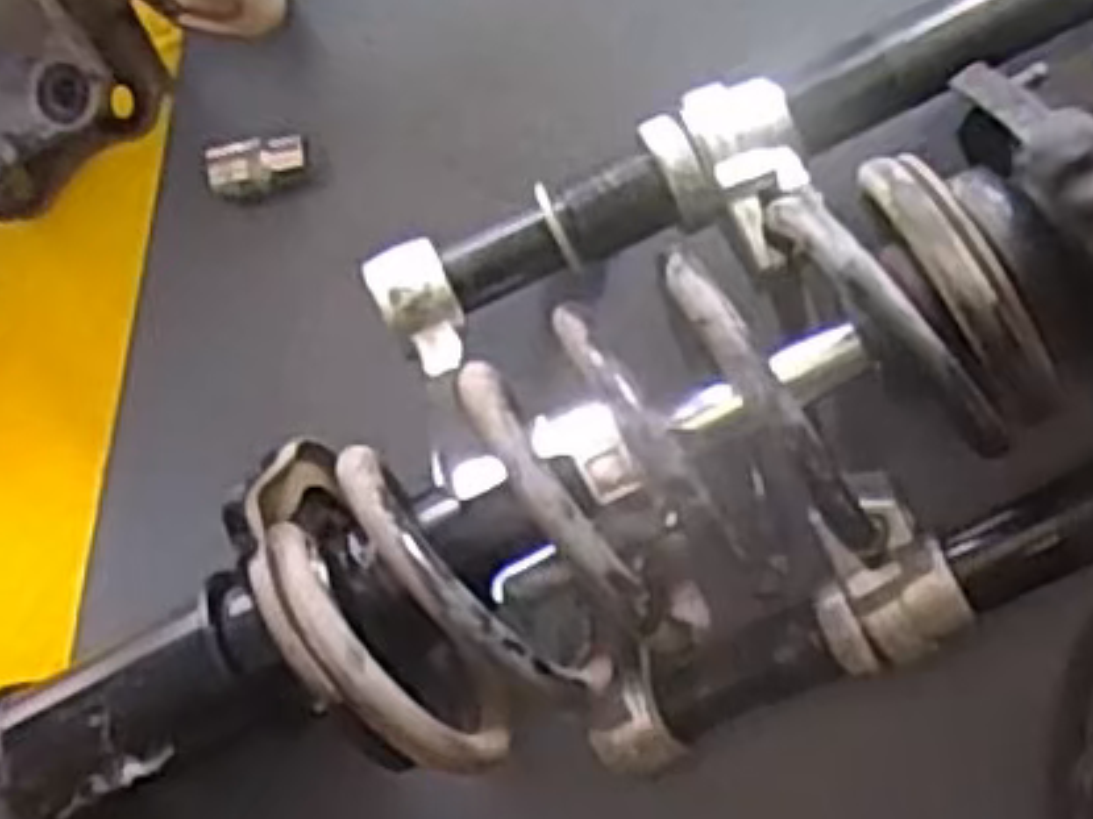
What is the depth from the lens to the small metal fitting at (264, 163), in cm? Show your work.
Edge pixels: (205, 178), (311, 156)
Real size across the view ≈ 4.3 cm
Apparent size = √((311 − 205)² + (178 − 156)²) = 108 px
Focal length ≈ 1590 px
Depth = focal length × real size ÷ apparent size = 1590 × 4.3 ÷ 108 = 63.3 cm
